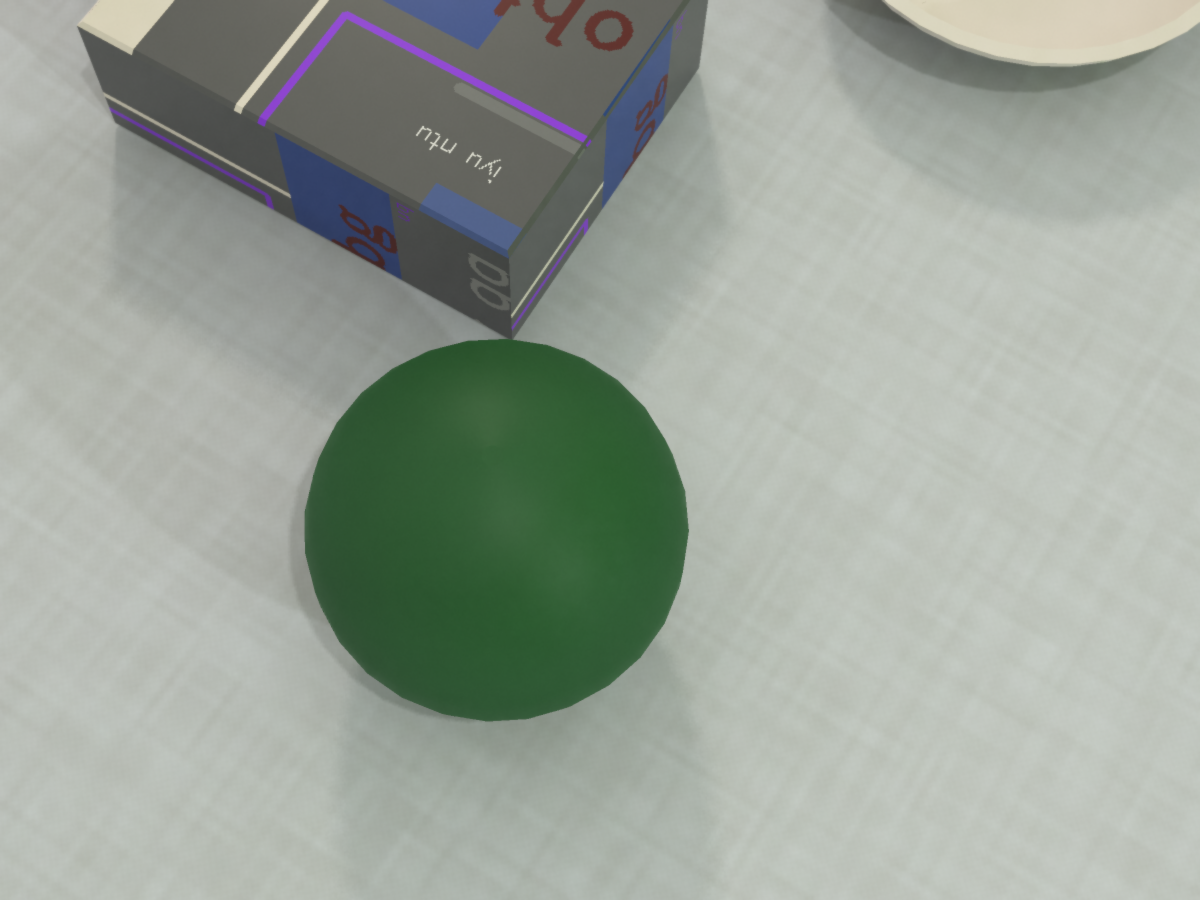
The real-world distance between the surface at (326, 507) and the ball near (496, 529) is approximately 2.7 centimetres.
Straight-line distance, the surface at (1123, 33) to the surface at (341, 189): 14.5 centimetres.
Ranking the ball near (496, 529) and the surface at (377, 23) by depth, the farther comes out as the surface at (377, 23).
The distance from the camera to the surface at (1123, 33) is 32.9 centimetres.
In this image, the surface at (905, 583) is behind the surface at (326, 507) by roughly 4.5 centimetres.
The surface at (341, 189) is at a depth of 29.8 centimetres.
The camera is separated from the surface at (489, 282) by 29.7 centimetres.
